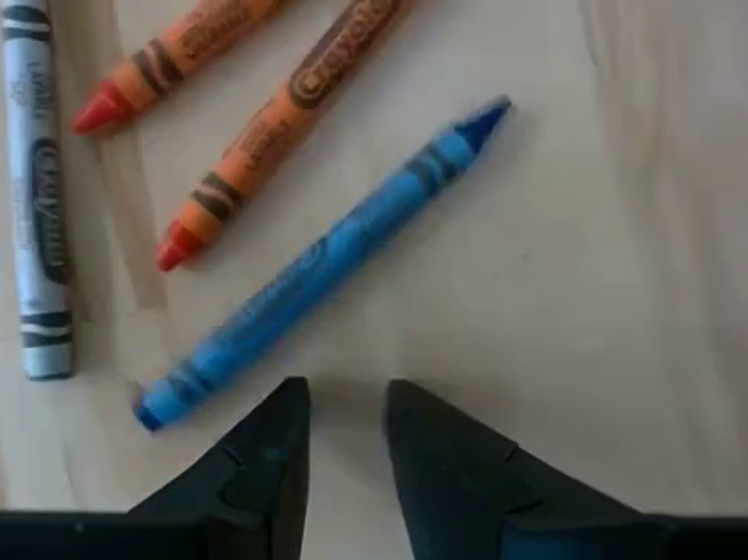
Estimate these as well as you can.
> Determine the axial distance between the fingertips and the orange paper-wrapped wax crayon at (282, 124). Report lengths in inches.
Approximately 0.5 in.
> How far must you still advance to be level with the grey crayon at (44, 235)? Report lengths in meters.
Roughly 0.011 m ahead of the tips.
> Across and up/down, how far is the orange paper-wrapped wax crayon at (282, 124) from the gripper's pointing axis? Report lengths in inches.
It's 0.6 in left and 2.1 in up in the gripper's frame.
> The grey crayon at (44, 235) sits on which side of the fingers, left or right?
Looks like left.
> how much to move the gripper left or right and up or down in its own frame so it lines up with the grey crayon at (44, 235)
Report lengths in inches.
Aligning the claw with the grey crayon at (44, 235) in the gripper's own frame takes 2.5 in left and 1.3 in up.
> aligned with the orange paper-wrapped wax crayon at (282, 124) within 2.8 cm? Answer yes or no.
No.
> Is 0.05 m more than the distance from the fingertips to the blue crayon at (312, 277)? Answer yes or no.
Yes.
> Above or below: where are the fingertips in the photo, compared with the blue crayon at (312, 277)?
The fingertips appear below the blue crayon at (312, 277) in the photo.
